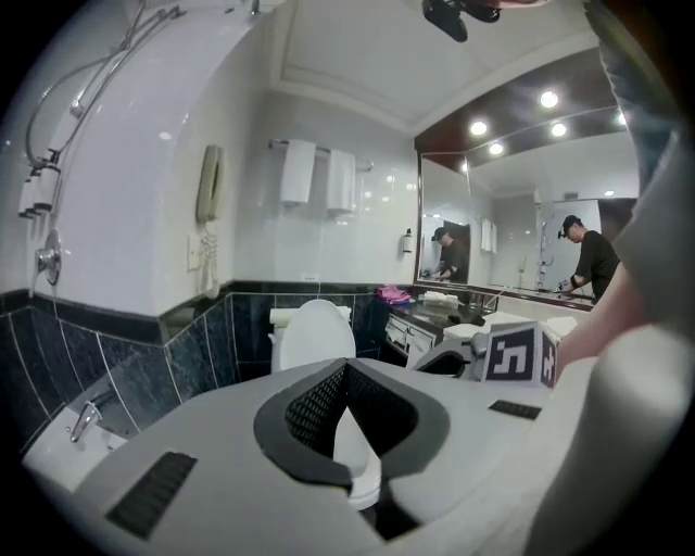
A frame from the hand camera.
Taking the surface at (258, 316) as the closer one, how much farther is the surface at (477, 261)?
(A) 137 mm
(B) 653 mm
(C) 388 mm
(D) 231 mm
(B)
